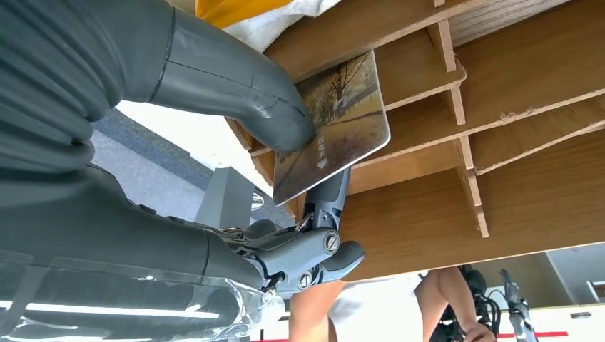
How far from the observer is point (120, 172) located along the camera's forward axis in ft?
6.11

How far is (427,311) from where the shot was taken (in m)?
0.95
